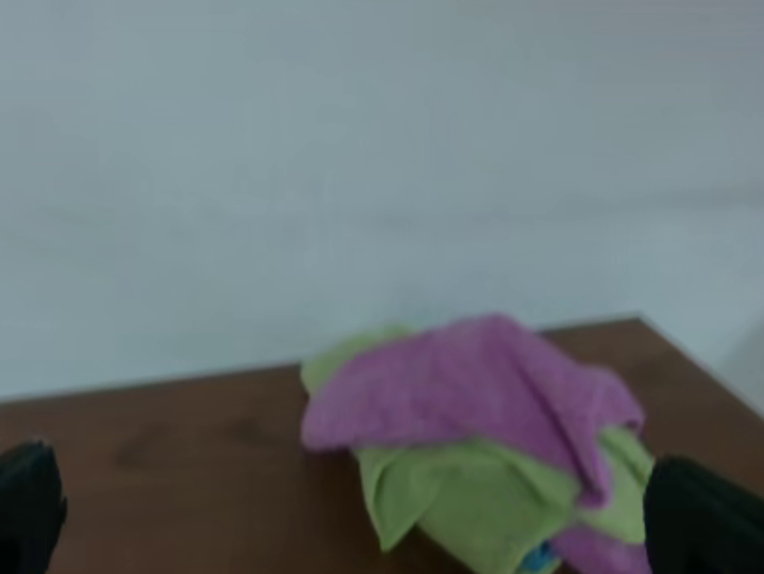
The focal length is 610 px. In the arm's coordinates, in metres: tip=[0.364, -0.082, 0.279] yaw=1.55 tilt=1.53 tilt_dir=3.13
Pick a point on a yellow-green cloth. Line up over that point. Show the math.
Yellow-green cloth: at (468, 491)
Spot straight below the gripper: below the picture
Offset right in the picture ~ 0.070 m
Offset up in the picture ~ 0.215 m
Picture right, in the arm's axes = (cos(yaw), sin(yaw)) = (cos(1.55), sin(1.55)) = (0.021, 1.000)
Picture up, in the arm's axes = (-sin(yaw), cos(yaw)) = (-1.000, 0.021)
Move = offset right * picture right + offset up * picture up = 0.070 * (0.021, 1.000) + 0.215 * (-1.000, 0.021) = (-0.214, 0.075) m
Target = tip + move = (0.364, -0.082) + (-0.214, 0.075) = (0.150, -0.007) m
Length of the move = sqrt((-0.214)**2 + 0.075**2) = 0.227 m
Lined up already (within 0.02 m)? 0.227 >= 0.02, so no
